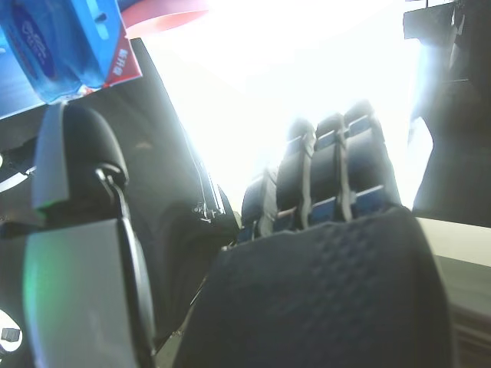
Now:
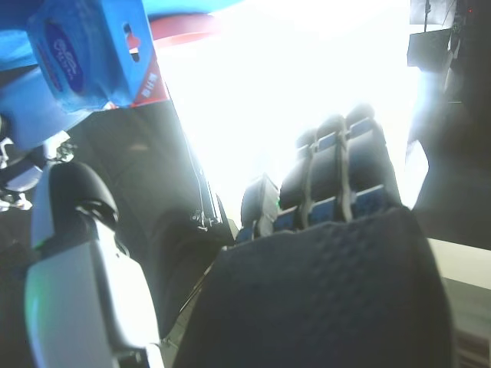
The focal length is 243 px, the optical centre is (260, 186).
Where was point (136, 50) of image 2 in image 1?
[103, 25]
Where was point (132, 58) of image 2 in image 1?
[100, 34]
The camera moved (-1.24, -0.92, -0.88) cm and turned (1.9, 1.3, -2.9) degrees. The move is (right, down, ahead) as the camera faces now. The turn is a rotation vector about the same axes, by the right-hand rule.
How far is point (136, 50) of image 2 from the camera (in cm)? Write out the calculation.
Same point in image 1: (103, 25)
Lens distortion: too large to triangulate
Depth ≈ 13.9 cm
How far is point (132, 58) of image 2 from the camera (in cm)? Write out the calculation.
Same point in image 1: (100, 34)
Lens distortion: too large to triangulate
Depth ≈ 13.9 cm
